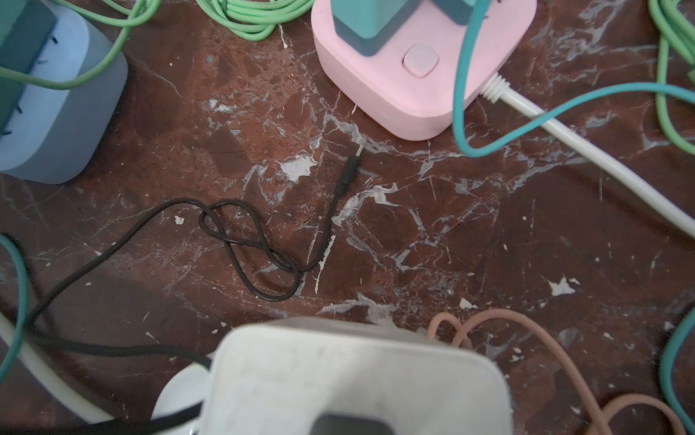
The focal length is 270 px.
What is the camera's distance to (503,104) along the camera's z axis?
0.521ft

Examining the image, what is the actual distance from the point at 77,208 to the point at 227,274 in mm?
109

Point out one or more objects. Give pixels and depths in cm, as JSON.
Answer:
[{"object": "white block plug", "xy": [356, 386], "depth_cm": 4.8}, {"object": "blue socket", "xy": [49, 132], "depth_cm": 14.3}, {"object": "pink socket", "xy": [418, 91], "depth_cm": 13.1}]

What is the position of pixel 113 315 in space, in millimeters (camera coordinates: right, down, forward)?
(-138, 54, 156)

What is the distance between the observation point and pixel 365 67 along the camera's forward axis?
0.441 ft

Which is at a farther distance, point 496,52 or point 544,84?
point 544,84

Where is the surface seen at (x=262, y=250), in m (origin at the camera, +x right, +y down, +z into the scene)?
(-0.050, 0.018, 0.156)

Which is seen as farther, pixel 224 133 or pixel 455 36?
pixel 224 133

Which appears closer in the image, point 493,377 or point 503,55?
point 493,377

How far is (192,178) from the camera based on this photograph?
16.5cm

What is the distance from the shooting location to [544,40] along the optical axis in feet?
0.535

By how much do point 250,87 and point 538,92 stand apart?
0.177 meters

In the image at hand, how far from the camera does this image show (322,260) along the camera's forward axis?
6.01 inches

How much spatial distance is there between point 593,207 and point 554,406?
0.099m

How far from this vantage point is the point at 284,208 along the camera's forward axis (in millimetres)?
158

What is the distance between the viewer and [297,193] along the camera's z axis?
0.159 metres

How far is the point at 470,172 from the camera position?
0.154 m

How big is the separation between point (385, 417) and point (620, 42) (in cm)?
23.2
